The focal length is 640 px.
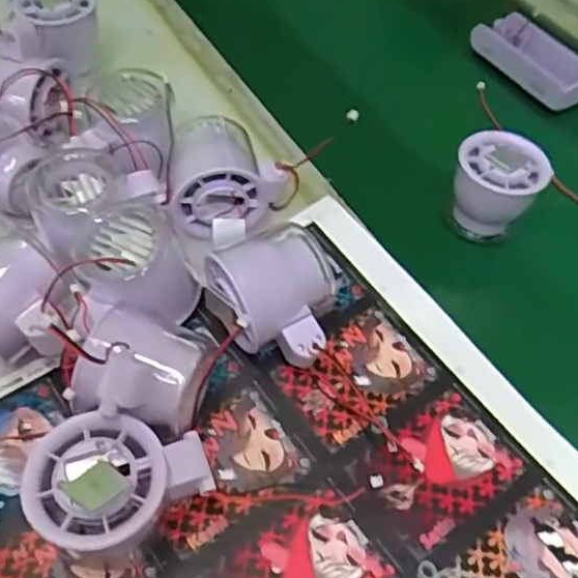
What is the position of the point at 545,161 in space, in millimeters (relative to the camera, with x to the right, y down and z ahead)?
(169, -84, 427)

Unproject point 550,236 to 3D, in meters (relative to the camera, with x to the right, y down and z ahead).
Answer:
(0.211, -0.042, 0.522)

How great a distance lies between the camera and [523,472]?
0.341 meters

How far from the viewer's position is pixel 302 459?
1.118 feet

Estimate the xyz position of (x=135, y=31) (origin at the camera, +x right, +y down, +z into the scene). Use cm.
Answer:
(-13.6, -22.8, 57.2)

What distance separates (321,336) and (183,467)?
10.2 cm

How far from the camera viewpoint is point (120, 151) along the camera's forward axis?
40.1cm

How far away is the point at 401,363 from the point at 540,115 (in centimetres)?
31.6

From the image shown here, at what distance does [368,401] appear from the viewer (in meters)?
0.361

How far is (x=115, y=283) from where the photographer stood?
0.345 meters

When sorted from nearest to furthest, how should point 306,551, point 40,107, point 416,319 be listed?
point 306,551 < point 416,319 < point 40,107

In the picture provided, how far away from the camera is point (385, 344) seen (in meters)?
0.381

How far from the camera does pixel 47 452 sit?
0.914ft

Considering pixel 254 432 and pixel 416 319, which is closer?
pixel 254 432

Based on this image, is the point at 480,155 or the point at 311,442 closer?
the point at 311,442

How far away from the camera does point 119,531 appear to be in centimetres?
26.5

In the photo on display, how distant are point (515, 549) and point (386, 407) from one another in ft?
0.309

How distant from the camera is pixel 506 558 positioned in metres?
0.315

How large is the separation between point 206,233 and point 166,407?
14.4 centimetres

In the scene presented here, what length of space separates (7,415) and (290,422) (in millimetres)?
151

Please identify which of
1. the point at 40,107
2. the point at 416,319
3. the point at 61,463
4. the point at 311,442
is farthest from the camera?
the point at 40,107

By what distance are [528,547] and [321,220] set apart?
22.7 centimetres
